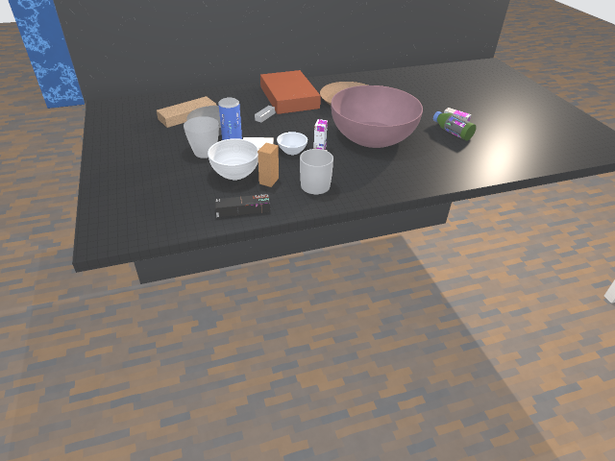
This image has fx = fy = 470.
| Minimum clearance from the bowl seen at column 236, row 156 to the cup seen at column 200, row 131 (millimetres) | 32 |
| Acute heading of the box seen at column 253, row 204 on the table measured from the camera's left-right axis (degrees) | 11 |
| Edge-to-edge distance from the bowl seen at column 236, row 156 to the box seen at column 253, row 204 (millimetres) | 75 |
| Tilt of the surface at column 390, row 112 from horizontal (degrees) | 51 |
